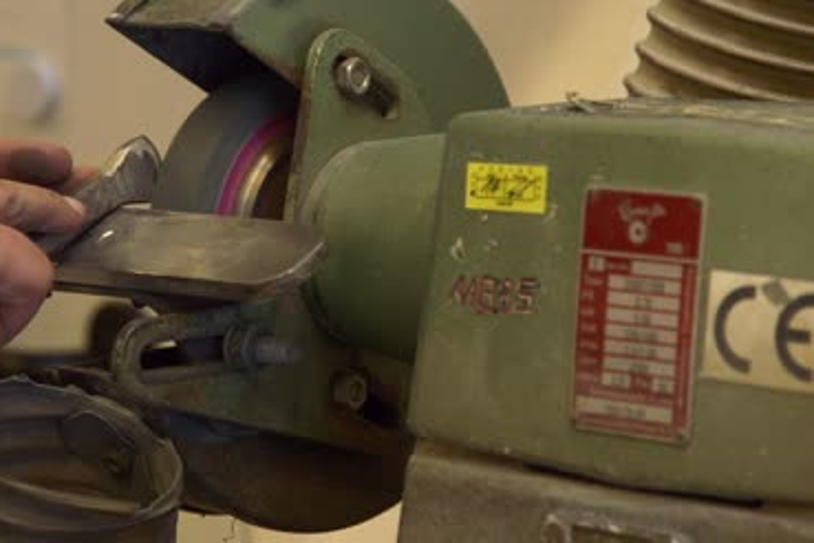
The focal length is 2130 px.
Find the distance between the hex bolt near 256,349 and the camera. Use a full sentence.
The distance between the lens and the hex bolt near 256,349 is 116 cm.

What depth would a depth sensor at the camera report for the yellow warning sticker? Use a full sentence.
By my estimate, the yellow warning sticker is 101 cm from the camera.

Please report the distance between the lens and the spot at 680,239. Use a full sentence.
The depth of the spot at 680,239 is 97 cm.

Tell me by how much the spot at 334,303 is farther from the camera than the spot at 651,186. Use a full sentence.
Relative to the camera, the spot at 334,303 is deeper than the spot at 651,186 by 20 cm.

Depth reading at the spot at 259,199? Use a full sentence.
Looking through the camera, the spot at 259,199 is about 122 cm away.

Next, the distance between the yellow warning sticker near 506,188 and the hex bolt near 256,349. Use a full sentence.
The segment joining the yellow warning sticker near 506,188 and the hex bolt near 256,349 has a length of 22 cm.

